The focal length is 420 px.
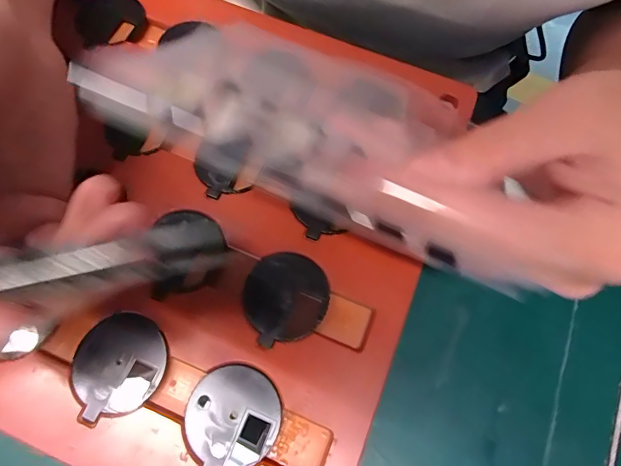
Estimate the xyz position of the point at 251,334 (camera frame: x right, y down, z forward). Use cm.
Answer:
(-1.9, 3.3, 14.0)

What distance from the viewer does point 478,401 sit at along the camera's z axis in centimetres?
14.6

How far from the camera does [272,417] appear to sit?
0.441ft

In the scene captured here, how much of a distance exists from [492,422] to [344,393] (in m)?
0.052

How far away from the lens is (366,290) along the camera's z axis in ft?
0.482

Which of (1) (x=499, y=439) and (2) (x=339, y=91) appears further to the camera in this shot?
(2) (x=339, y=91)

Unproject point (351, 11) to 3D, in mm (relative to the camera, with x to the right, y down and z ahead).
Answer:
(22, -119, 218)

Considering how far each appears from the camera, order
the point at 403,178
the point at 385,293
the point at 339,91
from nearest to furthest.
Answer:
the point at 403,178, the point at 385,293, the point at 339,91

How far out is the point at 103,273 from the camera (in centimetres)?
9.9

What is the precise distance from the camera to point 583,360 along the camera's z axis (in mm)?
152

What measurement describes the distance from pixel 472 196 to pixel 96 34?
17.0cm

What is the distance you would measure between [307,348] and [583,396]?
0.097 metres

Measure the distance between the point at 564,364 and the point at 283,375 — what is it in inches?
3.90

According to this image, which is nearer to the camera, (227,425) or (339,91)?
(227,425)

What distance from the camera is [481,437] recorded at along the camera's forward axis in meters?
0.142

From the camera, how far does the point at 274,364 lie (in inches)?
5.44

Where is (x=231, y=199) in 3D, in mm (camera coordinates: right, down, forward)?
(-30, -13, 156)

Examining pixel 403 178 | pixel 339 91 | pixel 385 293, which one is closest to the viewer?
pixel 403 178

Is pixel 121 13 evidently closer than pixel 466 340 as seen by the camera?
No

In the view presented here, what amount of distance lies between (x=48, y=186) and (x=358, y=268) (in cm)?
10.7

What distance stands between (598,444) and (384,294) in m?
0.085

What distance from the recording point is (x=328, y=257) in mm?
150

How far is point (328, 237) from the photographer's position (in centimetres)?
15.2
